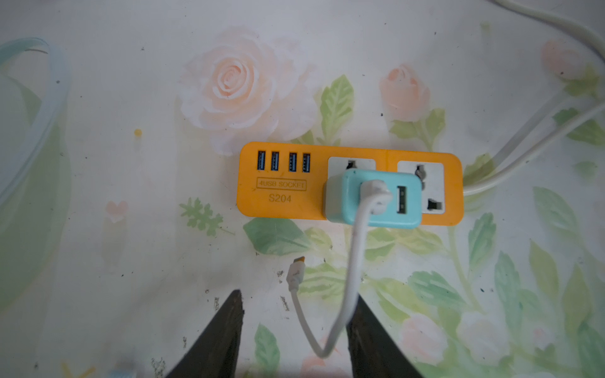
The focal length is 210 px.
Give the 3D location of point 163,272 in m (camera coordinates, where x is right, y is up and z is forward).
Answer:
(-0.104, -0.066, 0.165)

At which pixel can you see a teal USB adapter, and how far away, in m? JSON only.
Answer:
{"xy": [411, 203], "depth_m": 0.111}

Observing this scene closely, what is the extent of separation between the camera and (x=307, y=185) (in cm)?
14.8

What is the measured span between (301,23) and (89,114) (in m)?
0.20

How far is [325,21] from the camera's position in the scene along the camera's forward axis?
0.20 metres

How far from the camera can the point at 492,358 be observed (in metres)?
0.17

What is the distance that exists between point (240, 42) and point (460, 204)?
0.712 ft

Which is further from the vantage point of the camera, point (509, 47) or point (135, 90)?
point (509, 47)

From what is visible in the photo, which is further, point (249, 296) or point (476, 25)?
point (476, 25)

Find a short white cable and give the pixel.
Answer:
(351, 261)

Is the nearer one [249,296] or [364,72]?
[249,296]

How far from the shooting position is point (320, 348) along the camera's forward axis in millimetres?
164

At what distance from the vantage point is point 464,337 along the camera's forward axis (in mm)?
170

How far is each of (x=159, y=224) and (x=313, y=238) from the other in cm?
12.3

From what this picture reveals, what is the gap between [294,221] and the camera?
0.568 feet

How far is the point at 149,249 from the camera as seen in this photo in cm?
16.7

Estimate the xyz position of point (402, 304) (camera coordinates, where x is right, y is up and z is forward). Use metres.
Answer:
(0.086, -0.091, 0.170)

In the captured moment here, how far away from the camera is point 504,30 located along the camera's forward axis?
0.20 metres

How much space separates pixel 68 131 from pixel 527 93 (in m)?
0.41
